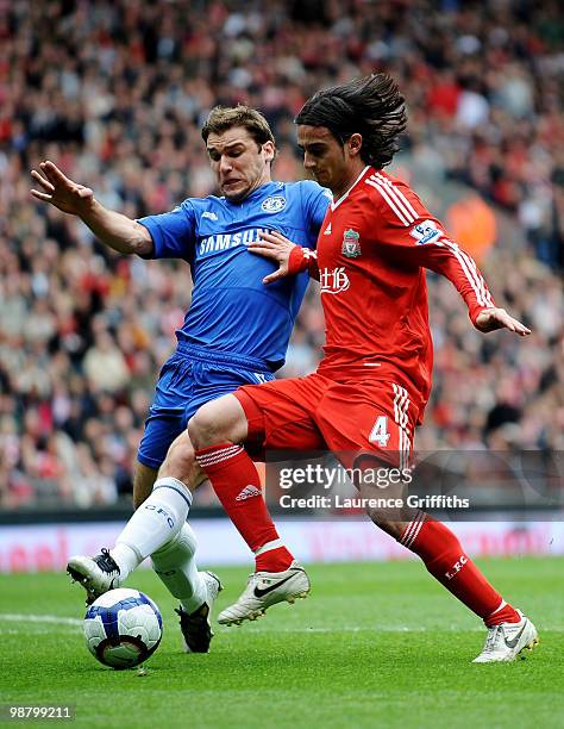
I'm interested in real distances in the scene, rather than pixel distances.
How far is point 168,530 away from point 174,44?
28.3 m

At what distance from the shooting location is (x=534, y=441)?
36062 mm

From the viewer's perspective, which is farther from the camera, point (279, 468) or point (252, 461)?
point (279, 468)

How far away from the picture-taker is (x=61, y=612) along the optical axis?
20047 millimetres

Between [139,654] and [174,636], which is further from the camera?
[174,636]

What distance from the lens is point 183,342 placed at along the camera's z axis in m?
14.7

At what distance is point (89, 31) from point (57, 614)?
20892mm

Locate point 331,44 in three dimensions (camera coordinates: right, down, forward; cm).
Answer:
(76, -491, 4428)

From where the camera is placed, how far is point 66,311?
33.0m

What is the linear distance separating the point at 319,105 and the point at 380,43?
3247cm

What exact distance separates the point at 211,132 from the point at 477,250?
2744 cm

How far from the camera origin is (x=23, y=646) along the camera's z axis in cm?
1525

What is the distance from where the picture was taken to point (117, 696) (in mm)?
11016

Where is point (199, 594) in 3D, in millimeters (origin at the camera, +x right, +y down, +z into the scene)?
(-415, 1156, 14477)

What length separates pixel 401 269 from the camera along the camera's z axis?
42.8ft

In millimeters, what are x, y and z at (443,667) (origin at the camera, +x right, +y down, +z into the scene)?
(702, 1318, 12547)

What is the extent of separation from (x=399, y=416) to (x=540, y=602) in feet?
25.2

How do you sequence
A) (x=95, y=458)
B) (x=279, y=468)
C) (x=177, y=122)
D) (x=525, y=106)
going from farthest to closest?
(x=525, y=106), (x=177, y=122), (x=95, y=458), (x=279, y=468)

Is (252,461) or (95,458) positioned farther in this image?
(95,458)

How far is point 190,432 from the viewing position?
12945 mm

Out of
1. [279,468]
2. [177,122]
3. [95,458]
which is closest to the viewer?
[279,468]

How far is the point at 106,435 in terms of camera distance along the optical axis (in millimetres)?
31812

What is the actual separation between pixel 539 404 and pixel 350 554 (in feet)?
19.4
